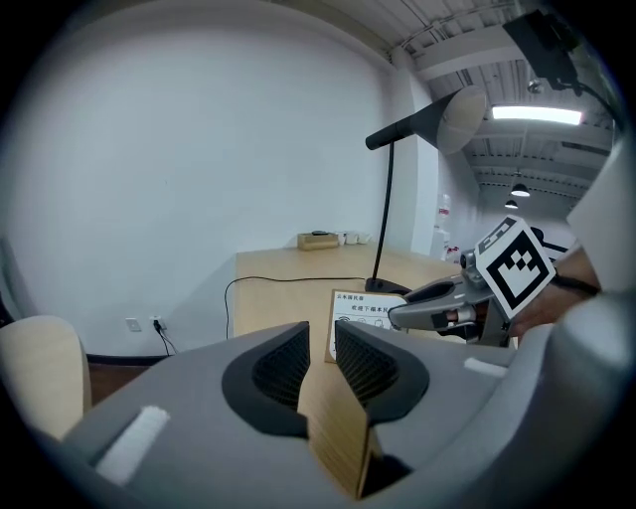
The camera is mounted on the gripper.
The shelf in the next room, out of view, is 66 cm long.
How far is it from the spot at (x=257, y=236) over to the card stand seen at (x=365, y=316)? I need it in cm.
approximately 75.1 centimetres
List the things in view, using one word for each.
Lamp, table, sign, gripper, marker, hand, chair, cable, outlet, wall, ceiling
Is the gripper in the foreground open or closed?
It is open.
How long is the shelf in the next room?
The shelf in the next room is 66 cm long.
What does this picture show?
A wide-angle view past a gripper's black jaws shows a wooden table with a black lamp and a small sign, next to a white wall, with a hand and another device bearing a black-and-white marker on the right.
